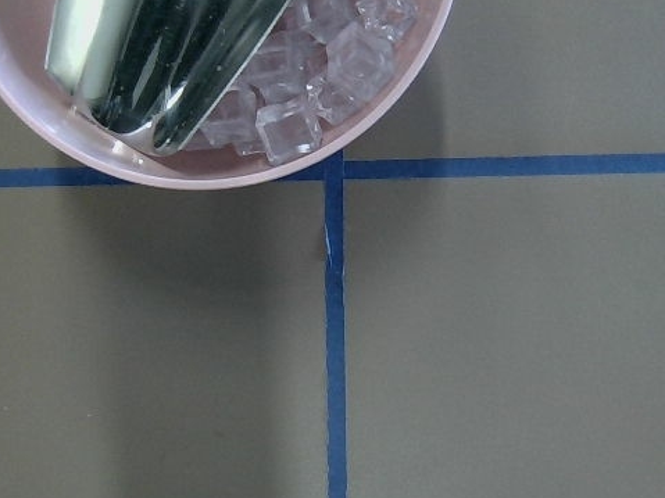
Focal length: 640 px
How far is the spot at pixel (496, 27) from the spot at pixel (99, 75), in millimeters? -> I'd say 201mm.
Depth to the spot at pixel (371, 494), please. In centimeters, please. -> Estimated at 33.9cm.
